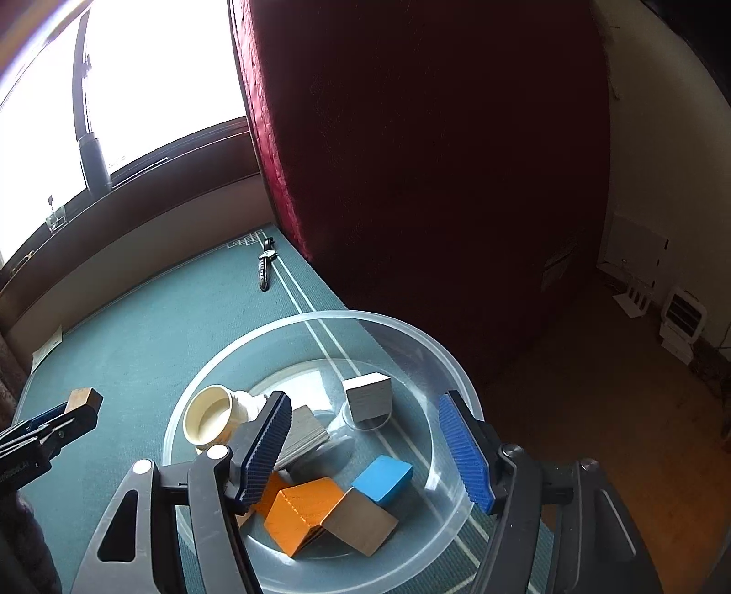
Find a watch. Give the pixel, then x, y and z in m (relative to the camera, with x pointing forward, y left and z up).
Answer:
(265,262), at (0.399, 0.154, 0.087)

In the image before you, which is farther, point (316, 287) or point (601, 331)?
point (601, 331)

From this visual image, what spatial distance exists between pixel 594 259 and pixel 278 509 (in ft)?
6.121

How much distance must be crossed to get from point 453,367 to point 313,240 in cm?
33.6

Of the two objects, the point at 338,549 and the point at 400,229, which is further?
the point at 400,229

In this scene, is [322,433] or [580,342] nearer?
[322,433]

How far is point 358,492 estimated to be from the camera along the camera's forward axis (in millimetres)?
135

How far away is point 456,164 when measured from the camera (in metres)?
0.482

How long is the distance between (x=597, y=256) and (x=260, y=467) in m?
1.944

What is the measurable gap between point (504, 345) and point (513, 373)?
0.156 metres

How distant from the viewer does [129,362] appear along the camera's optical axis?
286 mm

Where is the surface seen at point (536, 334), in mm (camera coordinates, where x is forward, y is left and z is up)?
(1038, -715, -57)

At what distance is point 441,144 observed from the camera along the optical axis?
17.43 inches

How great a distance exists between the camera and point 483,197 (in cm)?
55.7

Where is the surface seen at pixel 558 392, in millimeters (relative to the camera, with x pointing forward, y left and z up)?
(868, -727, -272)

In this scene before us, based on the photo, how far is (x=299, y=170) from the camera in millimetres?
372

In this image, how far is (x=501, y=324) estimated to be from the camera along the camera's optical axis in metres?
0.836

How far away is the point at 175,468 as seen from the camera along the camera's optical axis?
6.5cm

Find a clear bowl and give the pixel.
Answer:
(411, 328)
